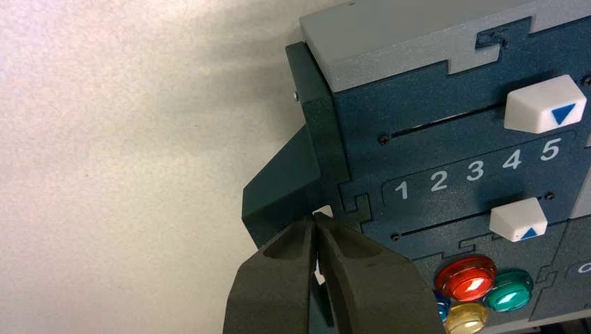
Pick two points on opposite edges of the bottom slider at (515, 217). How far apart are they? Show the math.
Actual size ~ 1.5 cm
Edges: (512, 203), (522, 240)
Apparent size = sqrt((522 - 512)**2 + (240 - 203)**2) = 38 px
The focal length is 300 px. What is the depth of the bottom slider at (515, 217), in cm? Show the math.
Distance from the camera = focal length * actual size / apparent size = 300 * 1.5 / 38 = 11.8 cm
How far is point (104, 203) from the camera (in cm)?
21.1
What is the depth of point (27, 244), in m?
0.227
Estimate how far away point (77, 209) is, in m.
0.212
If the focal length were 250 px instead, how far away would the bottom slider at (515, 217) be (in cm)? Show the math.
Distance from the camera = focal length * actual size / apparent size = 250 * 1.5 / 38 = 9.9 cm
